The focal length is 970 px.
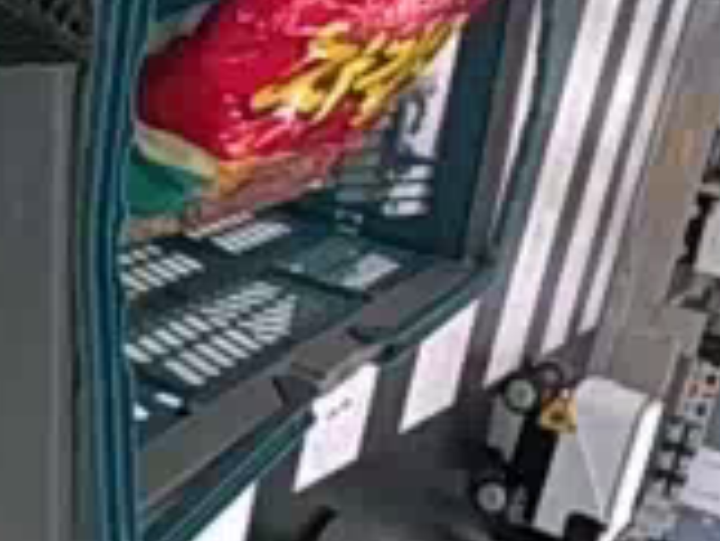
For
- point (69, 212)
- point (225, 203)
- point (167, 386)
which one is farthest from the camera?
point (225, 203)

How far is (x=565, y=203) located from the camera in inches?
180.55

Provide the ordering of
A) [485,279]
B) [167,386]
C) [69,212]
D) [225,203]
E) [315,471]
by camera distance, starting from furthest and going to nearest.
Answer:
[315,471] > [485,279] > [225,203] > [167,386] > [69,212]

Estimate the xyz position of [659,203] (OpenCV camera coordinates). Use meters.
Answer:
(2.146, -0.479, 6.820)

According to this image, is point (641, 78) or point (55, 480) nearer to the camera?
point (55, 480)

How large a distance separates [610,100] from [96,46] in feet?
15.769

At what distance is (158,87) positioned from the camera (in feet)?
1.080

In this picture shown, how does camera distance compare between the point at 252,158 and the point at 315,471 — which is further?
the point at 315,471

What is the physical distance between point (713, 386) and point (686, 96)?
839.4 centimetres

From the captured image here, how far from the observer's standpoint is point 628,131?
5381 mm

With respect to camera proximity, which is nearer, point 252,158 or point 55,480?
point 55,480

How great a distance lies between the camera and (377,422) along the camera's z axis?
3.124 metres

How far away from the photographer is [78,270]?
0.215 m

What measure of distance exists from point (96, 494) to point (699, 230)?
9090 mm

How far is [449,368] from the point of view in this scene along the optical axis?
3666 mm

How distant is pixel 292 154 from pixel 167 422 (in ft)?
0.410

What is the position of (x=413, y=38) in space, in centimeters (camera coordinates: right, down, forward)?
(2.1, -8.7, 37.1)

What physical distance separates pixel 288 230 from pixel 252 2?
0.700 feet

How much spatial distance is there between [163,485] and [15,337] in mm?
73

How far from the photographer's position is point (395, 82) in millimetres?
397

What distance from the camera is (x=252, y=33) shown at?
1.008 feet

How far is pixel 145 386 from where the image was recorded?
1.083ft

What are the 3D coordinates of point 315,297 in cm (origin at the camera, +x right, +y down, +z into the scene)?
(-1.8, 1.2, 42.4)
